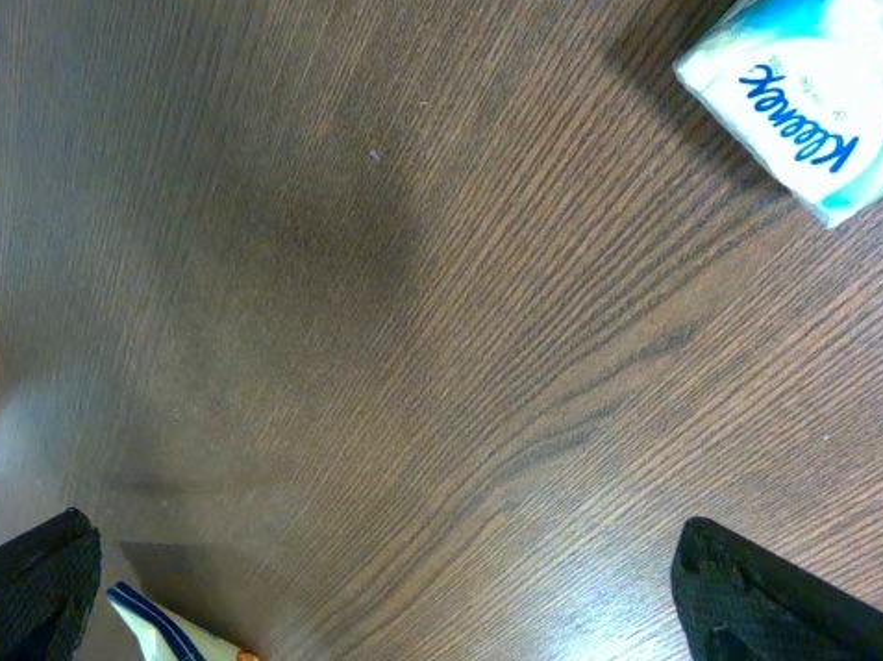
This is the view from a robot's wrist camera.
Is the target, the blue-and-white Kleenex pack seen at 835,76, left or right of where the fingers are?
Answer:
right
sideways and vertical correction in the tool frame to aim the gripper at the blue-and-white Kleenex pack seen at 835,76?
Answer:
right: 9.2 centimeters, up: 6.7 centimeters
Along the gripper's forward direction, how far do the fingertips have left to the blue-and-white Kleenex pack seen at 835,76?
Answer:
6.0 centimeters
